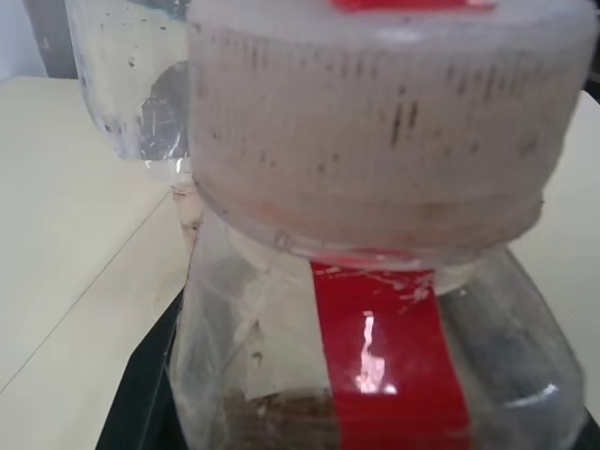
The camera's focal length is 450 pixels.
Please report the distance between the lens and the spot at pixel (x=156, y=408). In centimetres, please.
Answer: 6.4
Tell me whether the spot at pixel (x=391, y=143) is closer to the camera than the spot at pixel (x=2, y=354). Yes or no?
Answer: yes
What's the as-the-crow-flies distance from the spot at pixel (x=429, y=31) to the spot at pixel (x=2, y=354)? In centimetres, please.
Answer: 29.5
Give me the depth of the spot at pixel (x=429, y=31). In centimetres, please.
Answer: 9.5
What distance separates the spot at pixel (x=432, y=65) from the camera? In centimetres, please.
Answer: 9.0
